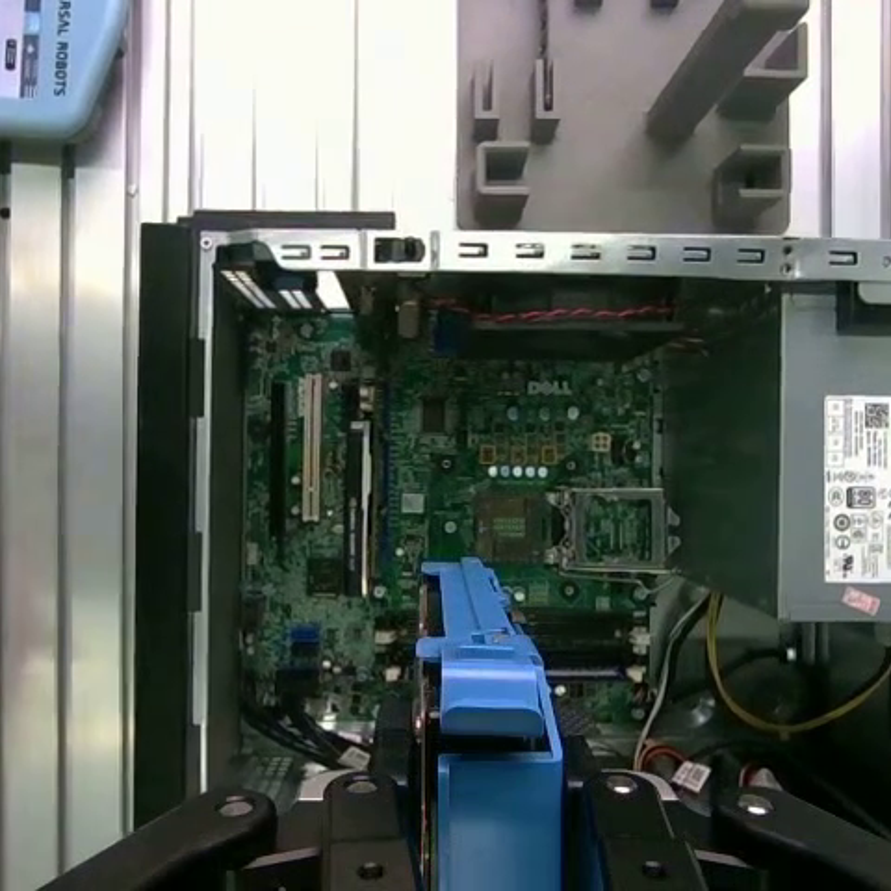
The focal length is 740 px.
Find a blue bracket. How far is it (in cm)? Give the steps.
Location: (502, 797)
Edge pixels: (441, 730), (554, 721)
Size in the image = sqrt((554 - 441)^2 + (730 - 721)^2) = 113 px
Physical size ≈ 2.1 cm
Depth = focal length * physical size / size in the image = 740 * 2.1 / 113 = 13.8 cm
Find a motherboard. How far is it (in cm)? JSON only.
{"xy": [403, 453], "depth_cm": 44.1}
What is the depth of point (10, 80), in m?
0.425
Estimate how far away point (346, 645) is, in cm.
43.8
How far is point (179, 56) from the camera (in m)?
0.460
